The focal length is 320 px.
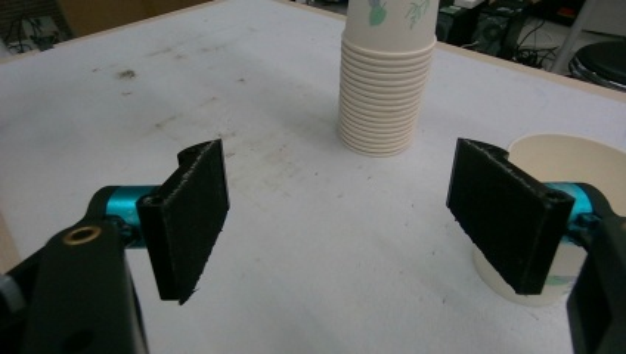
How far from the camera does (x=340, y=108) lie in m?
0.288

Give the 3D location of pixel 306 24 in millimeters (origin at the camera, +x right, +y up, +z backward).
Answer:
(-11, 254, -535)

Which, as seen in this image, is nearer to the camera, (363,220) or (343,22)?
(363,220)

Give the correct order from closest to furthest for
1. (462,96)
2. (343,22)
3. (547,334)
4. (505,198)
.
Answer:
1. (505,198)
2. (547,334)
3. (462,96)
4. (343,22)

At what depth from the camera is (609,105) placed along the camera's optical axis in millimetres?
339

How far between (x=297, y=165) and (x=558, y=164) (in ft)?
0.600

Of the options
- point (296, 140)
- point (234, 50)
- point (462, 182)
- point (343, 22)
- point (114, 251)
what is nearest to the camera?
point (114, 251)

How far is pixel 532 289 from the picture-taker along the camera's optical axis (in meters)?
0.078

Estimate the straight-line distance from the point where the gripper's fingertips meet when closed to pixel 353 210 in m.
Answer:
0.134

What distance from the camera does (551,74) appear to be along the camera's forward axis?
0.391 meters

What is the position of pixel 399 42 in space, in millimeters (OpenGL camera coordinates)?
(59, 92, -219)

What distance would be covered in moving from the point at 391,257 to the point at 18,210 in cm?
28.9

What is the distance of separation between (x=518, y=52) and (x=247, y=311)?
6.868ft

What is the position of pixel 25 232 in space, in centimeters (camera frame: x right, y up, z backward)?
(-21.2, -4.1, -23.6)

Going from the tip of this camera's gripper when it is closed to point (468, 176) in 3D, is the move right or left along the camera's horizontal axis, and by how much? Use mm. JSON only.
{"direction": "right", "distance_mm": 40}

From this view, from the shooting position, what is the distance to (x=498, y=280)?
190 millimetres

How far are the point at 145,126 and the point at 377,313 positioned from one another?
0.288 m

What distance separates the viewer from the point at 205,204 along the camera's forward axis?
3.54 inches

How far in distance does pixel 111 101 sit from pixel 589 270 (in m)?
0.433

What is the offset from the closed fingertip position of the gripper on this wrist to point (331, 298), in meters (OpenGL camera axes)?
(0.002, -0.067, -0.081)

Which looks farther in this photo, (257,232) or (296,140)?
(296,140)

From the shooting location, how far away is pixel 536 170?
0.603 feet

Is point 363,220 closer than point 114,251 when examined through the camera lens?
No

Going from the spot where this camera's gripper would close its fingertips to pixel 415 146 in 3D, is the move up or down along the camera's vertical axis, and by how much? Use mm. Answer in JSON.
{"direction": "up", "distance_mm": 34}

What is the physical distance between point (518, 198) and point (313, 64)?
1.263 feet

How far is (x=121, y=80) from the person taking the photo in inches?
16.00

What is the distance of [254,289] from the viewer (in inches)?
7.83
